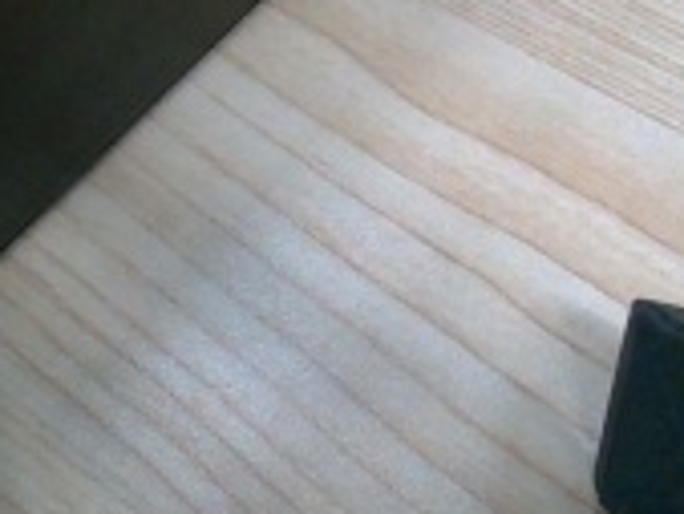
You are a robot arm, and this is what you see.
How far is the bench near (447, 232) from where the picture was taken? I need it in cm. It's 12.3 cm away.
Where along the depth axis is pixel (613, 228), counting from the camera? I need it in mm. Around 127 mm.
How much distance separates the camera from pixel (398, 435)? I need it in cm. Roughly 10.6 cm.
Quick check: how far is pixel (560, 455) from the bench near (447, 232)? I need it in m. Around 0.032 m.
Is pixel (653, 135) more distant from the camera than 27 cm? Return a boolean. False
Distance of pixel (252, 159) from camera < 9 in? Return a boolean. True
